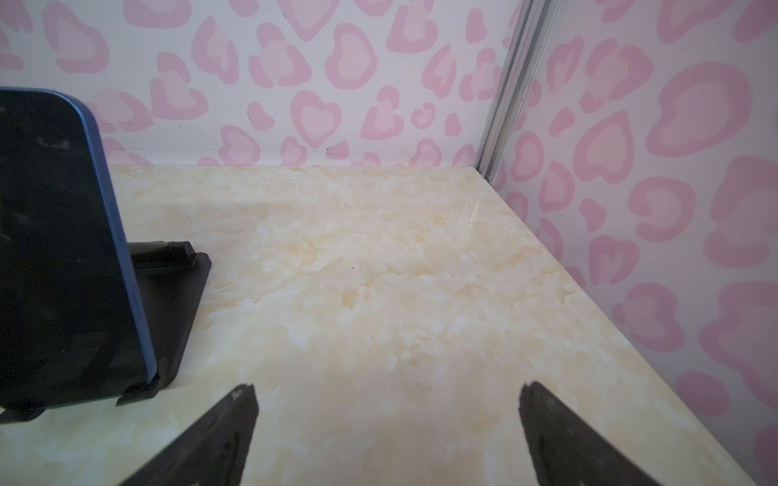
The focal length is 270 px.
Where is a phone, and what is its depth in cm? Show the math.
Location: (77, 350)
Edge pixels: (78, 101), (78, 401)
Size in pixels = 401 - 101 = 300 px
Physical size ~ 14.5 cm
Depth = focal length * physical size / size in pixels = 270 * 14.5 / 300 = 13.1 cm
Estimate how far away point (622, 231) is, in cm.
30.1
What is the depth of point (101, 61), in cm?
32.3
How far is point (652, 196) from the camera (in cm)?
27.3
